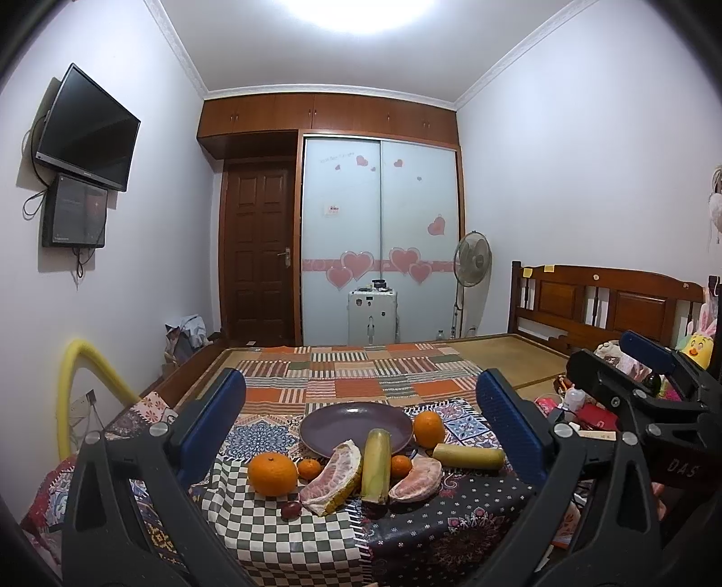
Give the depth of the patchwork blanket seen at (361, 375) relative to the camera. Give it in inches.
~45.4 in.
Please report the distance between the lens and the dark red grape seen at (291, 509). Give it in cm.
~24.2 cm.
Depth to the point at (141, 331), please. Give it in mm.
~1320 mm.
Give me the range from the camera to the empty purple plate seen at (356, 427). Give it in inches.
~17.8 in.
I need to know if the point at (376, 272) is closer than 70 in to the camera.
No.
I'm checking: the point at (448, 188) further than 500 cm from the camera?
No.
